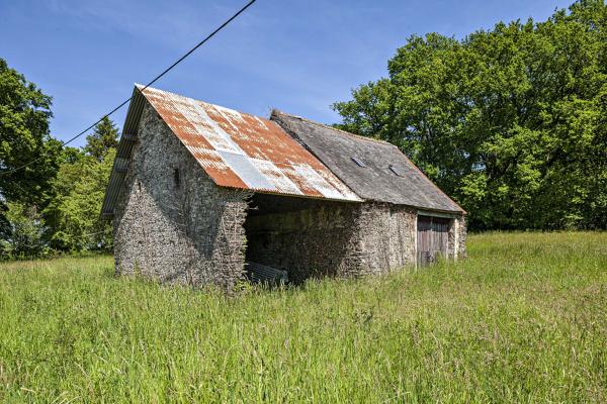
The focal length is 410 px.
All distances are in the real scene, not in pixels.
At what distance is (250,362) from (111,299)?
4.52m

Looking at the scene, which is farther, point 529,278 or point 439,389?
point 529,278

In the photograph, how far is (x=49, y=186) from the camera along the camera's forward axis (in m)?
24.8

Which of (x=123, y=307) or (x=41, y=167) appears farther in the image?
(x=41, y=167)

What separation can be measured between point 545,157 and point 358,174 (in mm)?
18617

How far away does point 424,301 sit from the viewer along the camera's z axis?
7.46m

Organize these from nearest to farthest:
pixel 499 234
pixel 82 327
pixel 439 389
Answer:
pixel 439 389
pixel 82 327
pixel 499 234

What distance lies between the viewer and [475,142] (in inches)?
1105

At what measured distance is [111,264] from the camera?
60.6ft

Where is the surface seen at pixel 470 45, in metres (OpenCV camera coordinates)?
(12.12, -11.31, 29.86)

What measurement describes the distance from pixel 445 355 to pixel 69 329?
15.6ft

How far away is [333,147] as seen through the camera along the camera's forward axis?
15.9m

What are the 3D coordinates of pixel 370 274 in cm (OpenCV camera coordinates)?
(201, 216, 1234)

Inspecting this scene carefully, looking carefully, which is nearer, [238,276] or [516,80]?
[238,276]

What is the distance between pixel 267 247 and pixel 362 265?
13.9 ft

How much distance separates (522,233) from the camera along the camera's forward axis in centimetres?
2225

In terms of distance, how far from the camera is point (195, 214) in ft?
33.2

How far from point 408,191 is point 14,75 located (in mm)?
22525

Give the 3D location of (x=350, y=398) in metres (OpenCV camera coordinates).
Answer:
(0.36, 1.51, 3.16)

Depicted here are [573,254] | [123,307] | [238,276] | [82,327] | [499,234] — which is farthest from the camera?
[499,234]

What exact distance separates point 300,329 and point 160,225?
7892mm

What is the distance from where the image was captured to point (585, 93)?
2581 centimetres

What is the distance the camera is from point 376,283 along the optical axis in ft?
35.6
